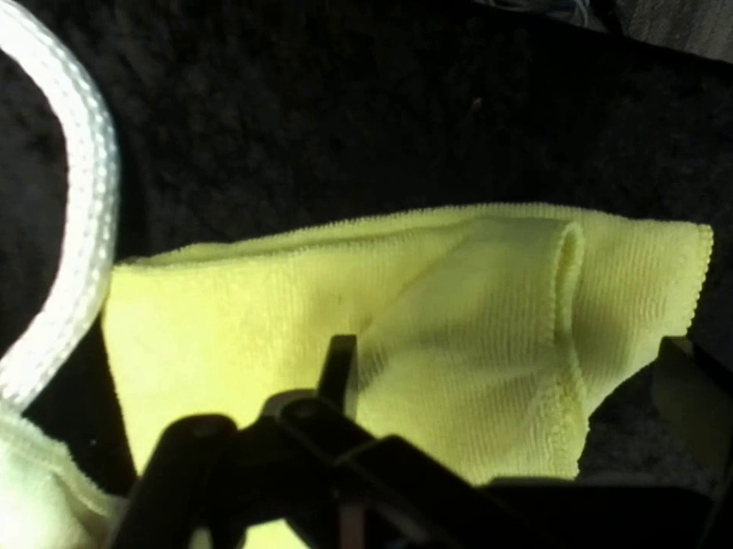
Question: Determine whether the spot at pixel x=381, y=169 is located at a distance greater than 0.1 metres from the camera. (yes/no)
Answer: yes

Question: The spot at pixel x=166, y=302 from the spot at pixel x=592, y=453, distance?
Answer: about 0.162 metres

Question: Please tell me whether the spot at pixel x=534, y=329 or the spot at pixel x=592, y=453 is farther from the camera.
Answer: the spot at pixel x=592, y=453

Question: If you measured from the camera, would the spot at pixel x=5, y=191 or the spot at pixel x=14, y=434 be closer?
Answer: the spot at pixel x=14, y=434

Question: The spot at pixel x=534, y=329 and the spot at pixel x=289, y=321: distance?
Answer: about 0.076 metres

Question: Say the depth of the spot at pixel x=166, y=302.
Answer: about 0.180 metres

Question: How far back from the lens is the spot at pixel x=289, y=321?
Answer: about 0.181 metres

